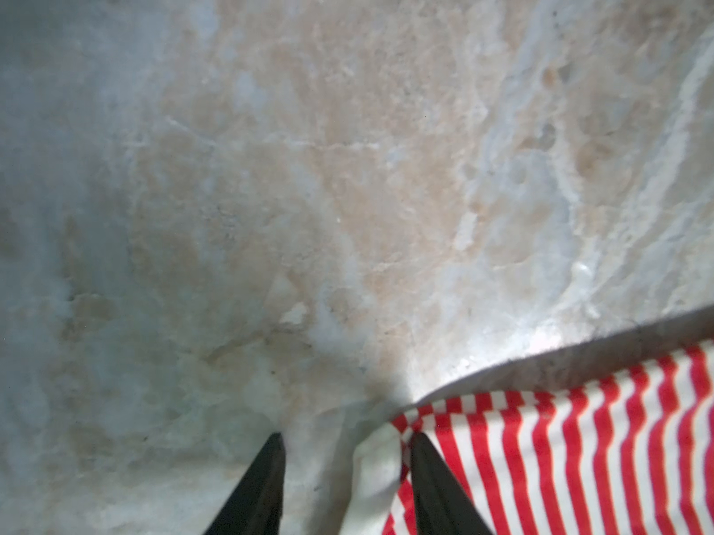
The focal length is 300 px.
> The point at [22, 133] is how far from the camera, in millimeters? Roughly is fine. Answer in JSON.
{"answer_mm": 71}
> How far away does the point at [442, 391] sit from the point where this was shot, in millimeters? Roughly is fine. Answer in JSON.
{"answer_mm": 96}
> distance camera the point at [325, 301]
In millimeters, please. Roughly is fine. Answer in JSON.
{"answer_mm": 87}
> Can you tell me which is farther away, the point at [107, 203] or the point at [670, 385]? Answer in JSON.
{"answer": "point at [670, 385]"}
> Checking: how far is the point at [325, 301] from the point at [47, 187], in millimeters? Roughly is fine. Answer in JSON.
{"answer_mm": 77}
